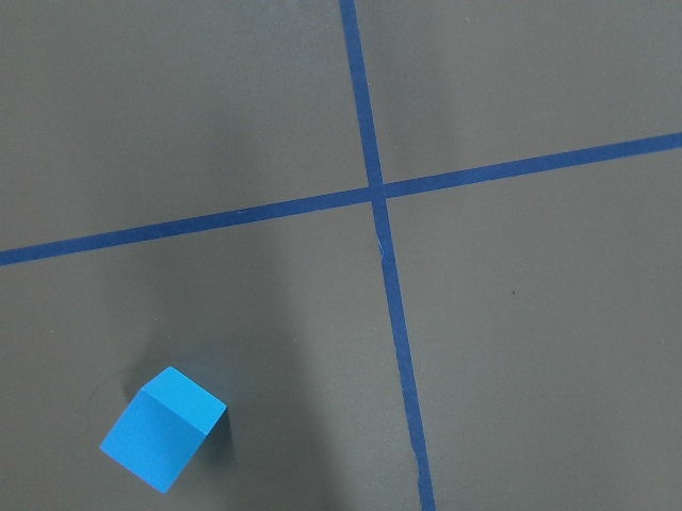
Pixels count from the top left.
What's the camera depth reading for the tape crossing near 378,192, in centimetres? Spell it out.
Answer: thirty-five centimetres
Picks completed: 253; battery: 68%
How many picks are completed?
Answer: 253 picks
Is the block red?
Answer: No, it's bright blue.
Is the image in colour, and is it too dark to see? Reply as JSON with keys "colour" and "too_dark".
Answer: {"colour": true, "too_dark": false}
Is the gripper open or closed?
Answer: Can't tell; no gripper is visible.
